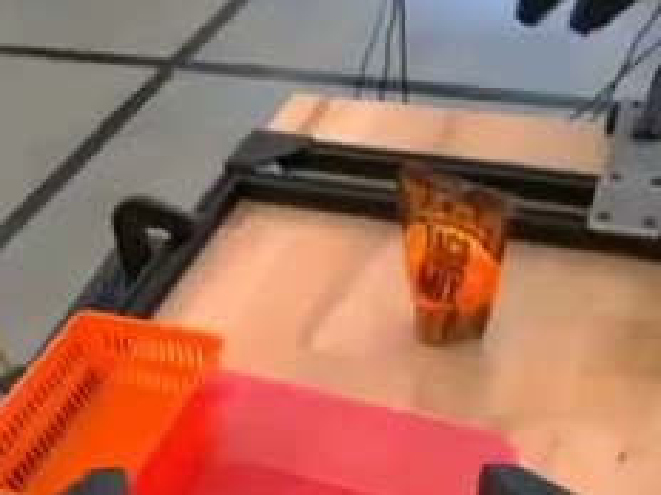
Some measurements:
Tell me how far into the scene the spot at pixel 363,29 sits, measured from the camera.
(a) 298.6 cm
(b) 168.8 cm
a
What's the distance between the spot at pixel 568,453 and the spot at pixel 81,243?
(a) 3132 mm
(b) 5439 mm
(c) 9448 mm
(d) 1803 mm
d
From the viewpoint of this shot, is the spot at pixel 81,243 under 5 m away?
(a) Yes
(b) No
a
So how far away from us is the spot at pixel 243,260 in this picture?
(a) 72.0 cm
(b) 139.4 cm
a
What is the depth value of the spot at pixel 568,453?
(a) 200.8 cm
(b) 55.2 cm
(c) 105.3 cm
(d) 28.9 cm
b
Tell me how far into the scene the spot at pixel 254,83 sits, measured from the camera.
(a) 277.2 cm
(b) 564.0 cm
a
